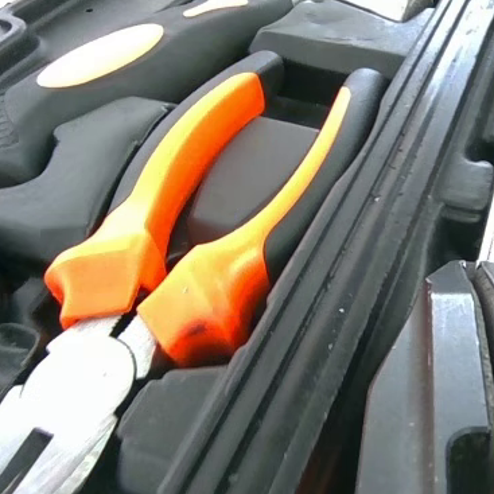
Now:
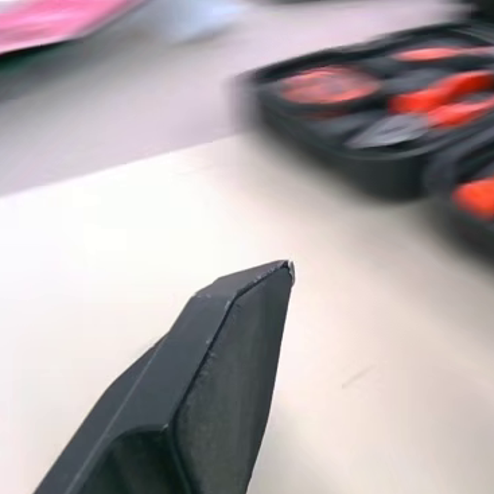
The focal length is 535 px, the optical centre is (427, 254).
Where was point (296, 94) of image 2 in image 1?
out of view
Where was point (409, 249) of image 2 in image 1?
out of view
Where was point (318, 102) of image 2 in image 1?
out of view
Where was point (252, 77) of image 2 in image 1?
out of view
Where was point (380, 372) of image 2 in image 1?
out of view
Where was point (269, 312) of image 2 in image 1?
on the gripper
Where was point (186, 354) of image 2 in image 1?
on the gripper
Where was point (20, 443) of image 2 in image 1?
out of view
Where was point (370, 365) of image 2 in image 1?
out of view
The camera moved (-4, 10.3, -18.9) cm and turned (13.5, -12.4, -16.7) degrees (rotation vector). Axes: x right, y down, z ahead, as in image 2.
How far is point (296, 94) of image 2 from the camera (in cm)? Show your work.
In image 1: out of view, so can't triangulate
Depth by eye ≈ 29.5 cm
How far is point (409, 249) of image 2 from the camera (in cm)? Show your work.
In image 1: out of view, so can't triangulate
Depth by eye ≈ 23.5 cm
